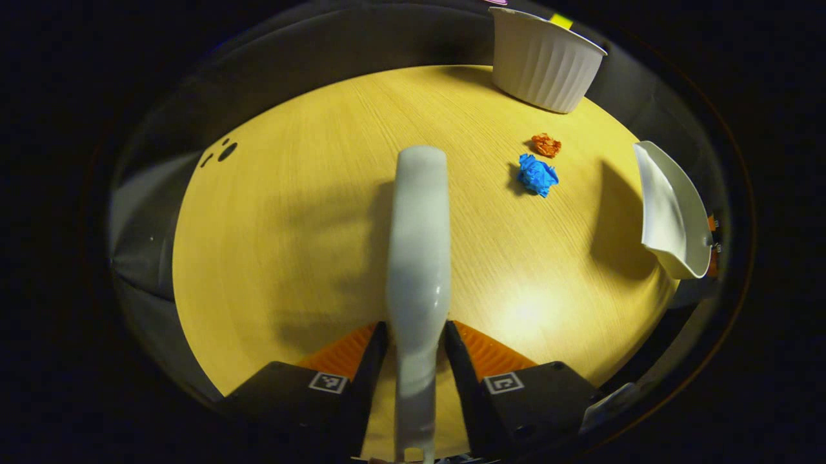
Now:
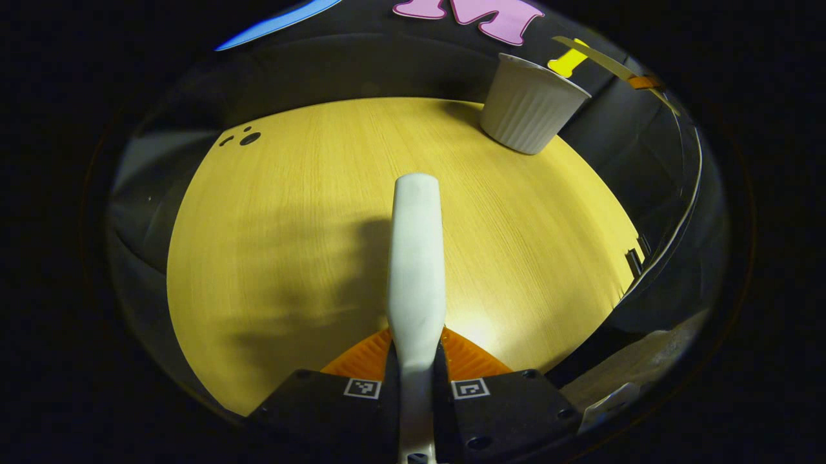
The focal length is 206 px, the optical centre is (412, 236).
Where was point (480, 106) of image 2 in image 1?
[489, 67]
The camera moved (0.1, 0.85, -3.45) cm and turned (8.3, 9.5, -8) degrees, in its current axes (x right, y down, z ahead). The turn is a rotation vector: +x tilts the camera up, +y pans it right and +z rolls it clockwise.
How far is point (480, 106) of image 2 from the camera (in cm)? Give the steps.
Match in image 1: (489, 67)
Lens distortion: too large to triangulate
Estimated depth ≈ 46.6 cm
